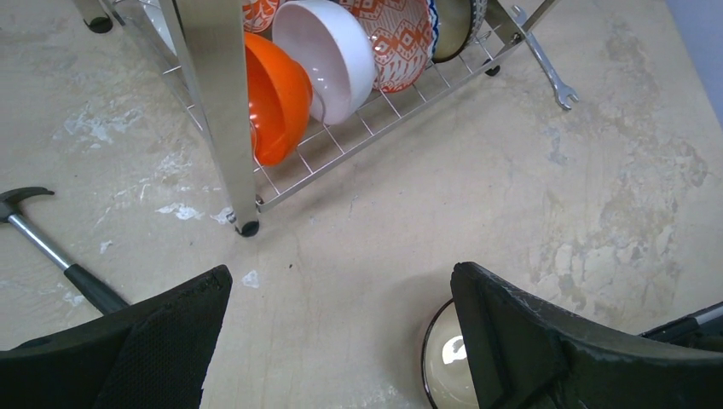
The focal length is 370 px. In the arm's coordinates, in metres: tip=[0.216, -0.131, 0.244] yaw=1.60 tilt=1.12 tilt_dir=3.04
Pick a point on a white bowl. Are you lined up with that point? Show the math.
White bowl: at (317, 31)
Going straight down, the gripper lands at: (300, 295)
Gap right in the image ≈ -0.007 m, after correcting for the viewing angle (in raw pixels, the point is right of the landing spot)
Gap up in the image ≈ 0.202 m
Image right, in the arm's axes = (cos(yaw), sin(yaw)) = (cos(1.60), sin(1.60)) = (-0.029, 1.000)
Image up, in the arm's axes = (-sin(yaw), cos(yaw)) = (-1.000, -0.029)
Move = gap right × image right + gap up × image up = -0.007 × (-0.029, 1.000) + 0.202 × (-1.000, -0.029) = (-0.202, -0.013) m
New position = tip + move = (0.216, -0.131) + (-0.202, -0.013) = (0.014, -0.144) m
Length of the move = √((-0.202)² + (-0.013)²) = 0.202 m
Lined up (within 0.02 m)? 0.202 ≥ 0.02, so no
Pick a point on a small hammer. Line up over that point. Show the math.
Small hammer: at (99, 293)
Going straight down, the gripper lands at: (300, 295)
Gap right in the image ≈ -0.172 m
Gap up in the image ≈ -0.002 m
Image right, in the arm's axes = (cos(yaw), sin(yaw)) = (cos(1.60), sin(1.60)) = (-0.029, 1.000)
Image up, in the arm's axes = (-sin(yaw), cos(yaw)) = (-1.000, -0.029)
Move = gap right × image right + gap up × image up = -0.172 × (-0.029, 1.000) + (-0.002) × (-1.000, -0.029) = (0.007, -0.172) m
New position = tip + move = (0.216, -0.131) + (0.007, -0.172) = (0.223, -0.303) m
Length of the move = √(0.007² + (-0.172)²) = 0.172 m
Lined up before the move (within 0.02 m)? 0.172 ≥ 0.02, so no
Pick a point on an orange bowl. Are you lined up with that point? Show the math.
Orange bowl: at (280, 85)
Going straight down, the gripper lands at: (300, 295)
Gap right in the image ≈ -0.033 m
Gap up in the image ≈ 0.141 m
Image right, in the arm's axes = (cos(yaw), sin(yaw)) = (cos(1.60), sin(1.60)) = (-0.029, 1.000)
Image up, in the arm's axes = (-sin(yaw), cos(yaw)) = (-1.000, -0.029)
Move = gap right × image right + gap up × image up = -0.033 × (-0.029, 1.000) + 0.141 × (-1.000, -0.029) = (-0.140, -0.037) m
New position = tip + move = (0.216, -0.131) + (-0.140, -0.037) = (0.076, -0.168) m
Length of the move = √((-0.140)² + (-0.037)²) = 0.145 m
Lined up (within 0.02 m)? 0.145 ≥ 0.02, so no
